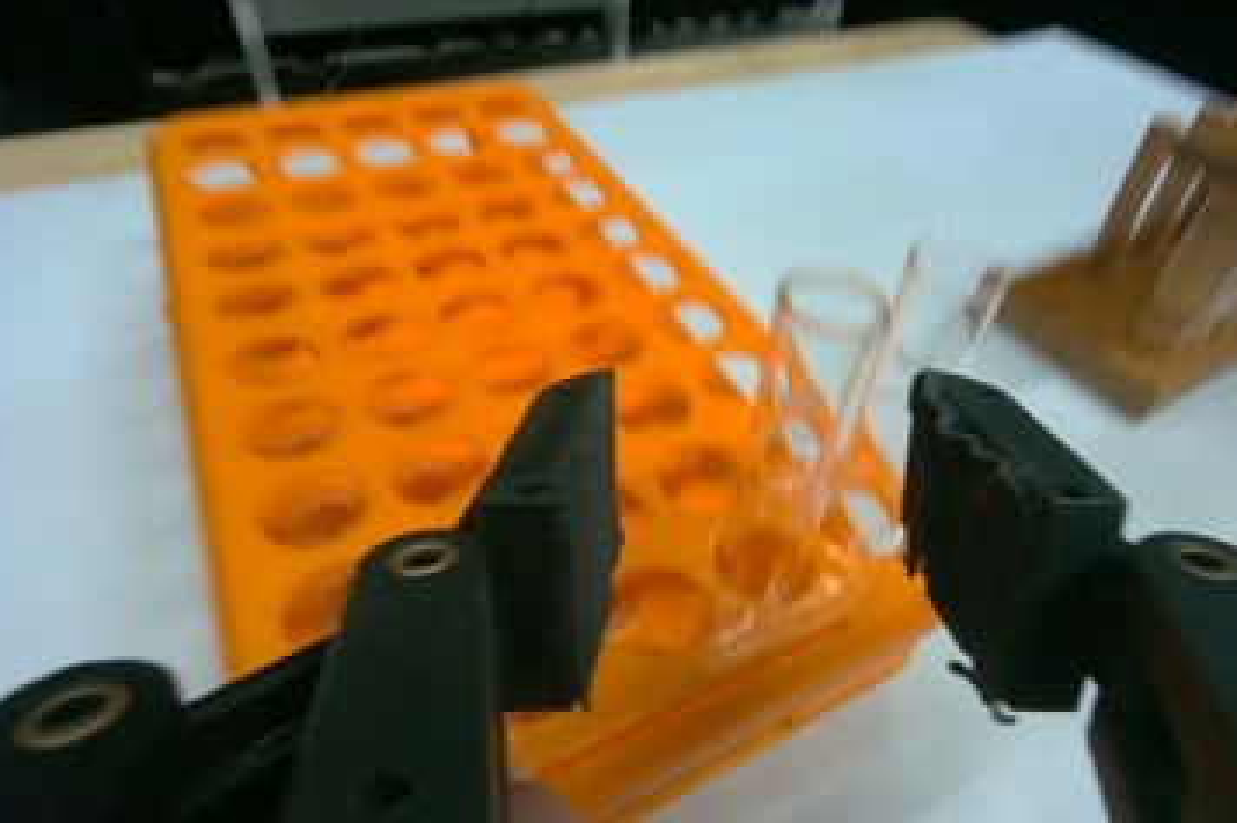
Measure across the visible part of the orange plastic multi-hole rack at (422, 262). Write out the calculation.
Actual span ~ 12.9 cm
Edges: (216, 587), (718, 283)
Apparent span = sqrt((718 - 216)**2 + (587 - 283)**2) = 587 px
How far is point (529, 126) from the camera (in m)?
0.270
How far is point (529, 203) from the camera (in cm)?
22.1
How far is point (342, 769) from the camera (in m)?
0.048
